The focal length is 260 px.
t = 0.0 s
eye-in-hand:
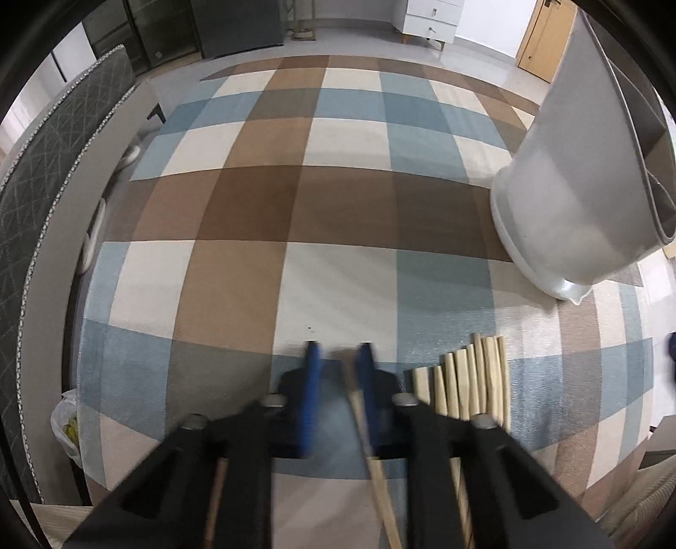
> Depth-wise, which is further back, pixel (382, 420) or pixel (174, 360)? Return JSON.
{"estimate": "pixel (174, 360)"}
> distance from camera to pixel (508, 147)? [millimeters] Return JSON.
{"estimate_mm": 191}
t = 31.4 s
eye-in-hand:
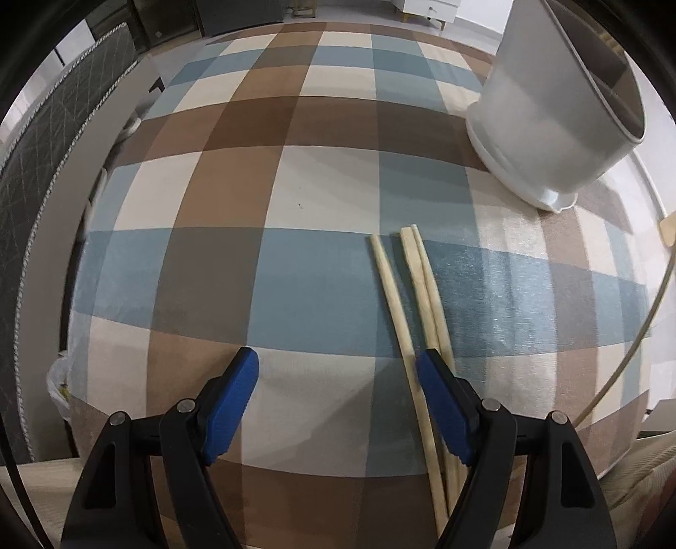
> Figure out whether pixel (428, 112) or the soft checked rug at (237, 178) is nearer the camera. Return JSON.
{"estimate": "soft checked rug at (237, 178)"}
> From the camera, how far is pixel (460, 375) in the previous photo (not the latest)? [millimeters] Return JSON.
{"estimate_mm": 121}
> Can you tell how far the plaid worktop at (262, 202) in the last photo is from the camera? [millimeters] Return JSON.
{"estimate_mm": 141}
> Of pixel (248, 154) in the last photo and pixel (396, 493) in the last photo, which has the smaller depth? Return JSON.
{"estimate": "pixel (396, 493) in the last photo"}
